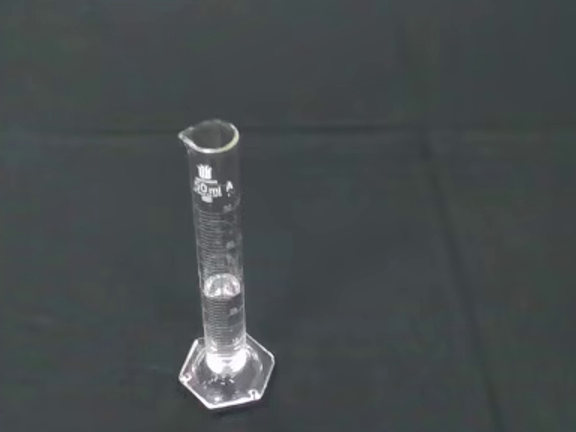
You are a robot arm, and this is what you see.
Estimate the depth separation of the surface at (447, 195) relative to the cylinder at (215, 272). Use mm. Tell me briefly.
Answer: 204 mm, approximately.
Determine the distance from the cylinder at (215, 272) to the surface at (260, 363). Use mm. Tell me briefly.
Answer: They're about 102 mm apart.
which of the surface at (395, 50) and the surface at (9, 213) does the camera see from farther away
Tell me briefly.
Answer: It's the surface at (395, 50).
